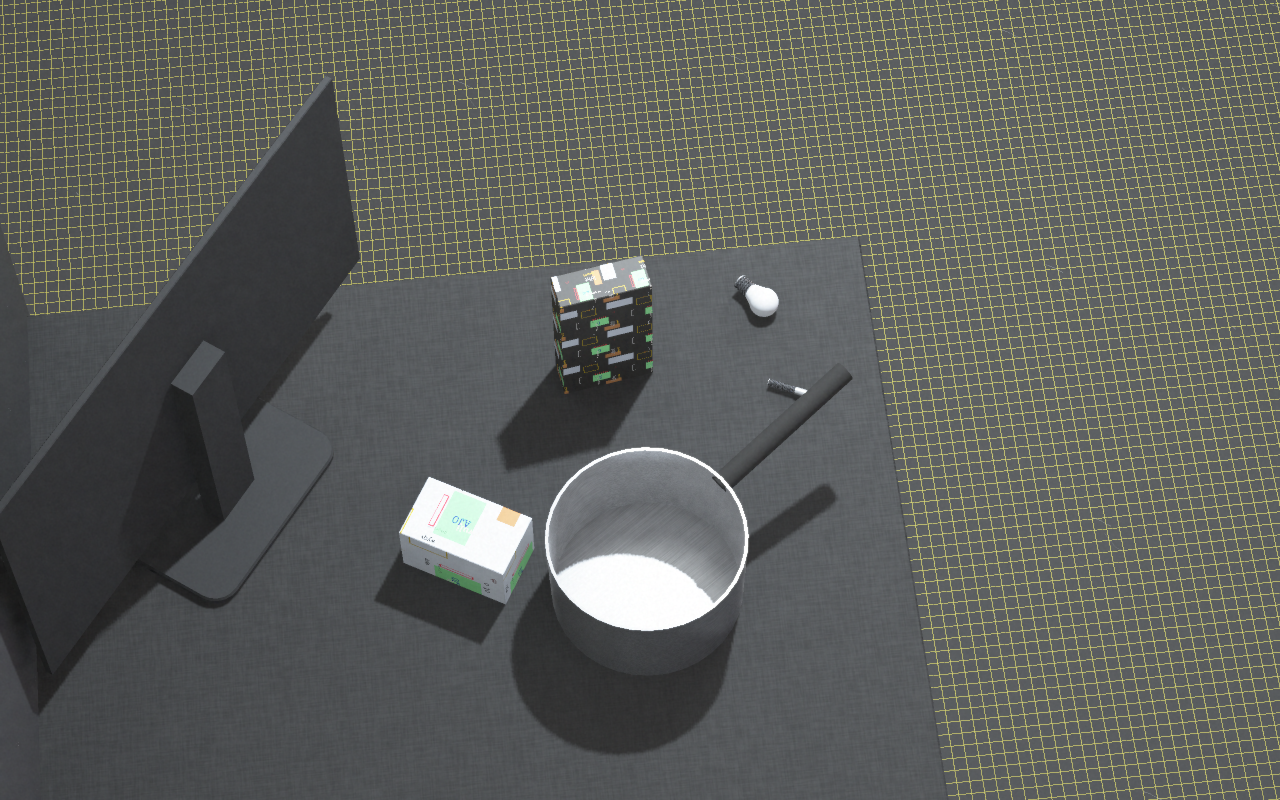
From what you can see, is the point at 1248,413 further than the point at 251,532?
Yes

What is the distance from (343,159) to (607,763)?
2.138 ft

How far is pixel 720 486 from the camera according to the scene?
348.9cm

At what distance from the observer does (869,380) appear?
12.015ft

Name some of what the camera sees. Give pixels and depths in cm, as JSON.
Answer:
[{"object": "pot", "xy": [659, 548], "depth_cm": 356.8}, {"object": "box", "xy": [602, 324], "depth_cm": 354.9}]

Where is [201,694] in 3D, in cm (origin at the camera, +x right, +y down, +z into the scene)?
(-43.7, 29.3, 350.0)

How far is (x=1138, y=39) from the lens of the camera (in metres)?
4.823

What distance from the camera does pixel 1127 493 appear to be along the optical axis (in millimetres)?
4495

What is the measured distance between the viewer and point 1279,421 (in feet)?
14.902

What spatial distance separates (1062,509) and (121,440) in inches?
61.61

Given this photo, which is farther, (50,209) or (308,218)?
(50,209)

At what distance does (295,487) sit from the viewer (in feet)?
11.802

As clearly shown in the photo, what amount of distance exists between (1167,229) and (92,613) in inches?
70.89

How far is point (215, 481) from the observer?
3.505m

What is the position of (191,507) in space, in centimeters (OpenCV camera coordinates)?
(-45.8, 11.0, 358.7)

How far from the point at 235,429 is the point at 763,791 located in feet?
2.077

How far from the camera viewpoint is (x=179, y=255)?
15.331 ft

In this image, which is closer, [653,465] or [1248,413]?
[653,465]
